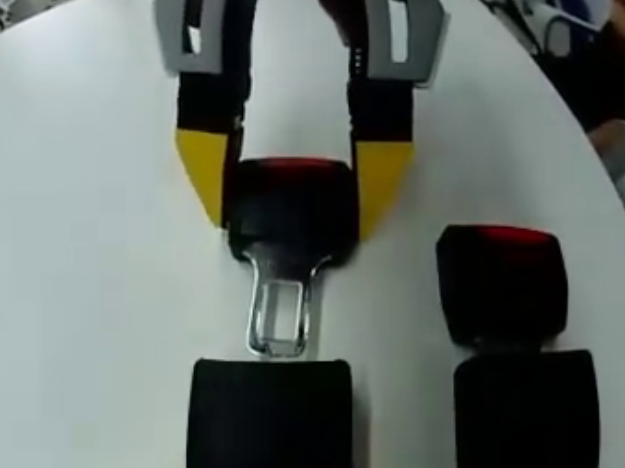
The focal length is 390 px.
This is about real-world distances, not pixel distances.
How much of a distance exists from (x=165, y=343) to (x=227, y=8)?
0.137m

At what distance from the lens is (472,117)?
233 millimetres

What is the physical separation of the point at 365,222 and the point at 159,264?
0.095 m

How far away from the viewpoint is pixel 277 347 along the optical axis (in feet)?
0.482

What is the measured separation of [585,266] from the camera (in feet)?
0.563

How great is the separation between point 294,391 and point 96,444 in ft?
0.293

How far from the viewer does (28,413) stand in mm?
125

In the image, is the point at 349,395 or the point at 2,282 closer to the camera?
the point at 349,395

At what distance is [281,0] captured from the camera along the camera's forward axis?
34.4cm

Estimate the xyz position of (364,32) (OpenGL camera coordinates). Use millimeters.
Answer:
(21, 75, -130)

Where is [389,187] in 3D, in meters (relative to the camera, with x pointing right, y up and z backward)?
(0.032, 0.020, -0.159)

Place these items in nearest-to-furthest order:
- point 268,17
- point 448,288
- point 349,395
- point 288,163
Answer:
point 349,395
point 448,288
point 288,163
point 268,17

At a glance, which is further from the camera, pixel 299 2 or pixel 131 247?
pixel 299 2

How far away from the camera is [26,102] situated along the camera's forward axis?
0.891ft

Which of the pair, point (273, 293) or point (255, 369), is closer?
point (255, 369)

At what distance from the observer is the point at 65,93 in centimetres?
26.9

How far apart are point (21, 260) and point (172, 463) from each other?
0.469 ft

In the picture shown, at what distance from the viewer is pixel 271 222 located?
16.4 cm

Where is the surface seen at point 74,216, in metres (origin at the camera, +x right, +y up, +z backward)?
(-0.130, 0.014, -0.187)

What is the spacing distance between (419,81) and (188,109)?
3.56 inches

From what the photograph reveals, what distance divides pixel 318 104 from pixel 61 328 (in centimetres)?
19.2

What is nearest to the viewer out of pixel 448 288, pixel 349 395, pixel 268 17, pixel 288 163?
pixel 349 395

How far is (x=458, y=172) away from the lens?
20.3 centimetres
